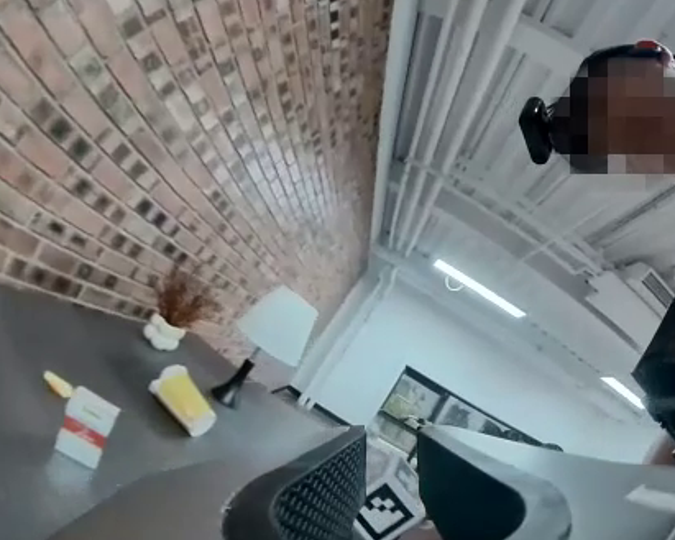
From the viewpoint of this photo, the surface at [416, 314] is 3.75 meters away.
In camera coordinates, the surface at [434, 322] has a depth of 3.67 meters.
How much farther the surface at [340, 335] is than the surface at [207, 411] from the camera: 3.27 meters.
Between the surface at [452, 417] and the surface at [340, 335], the distance is 2.27 meters.
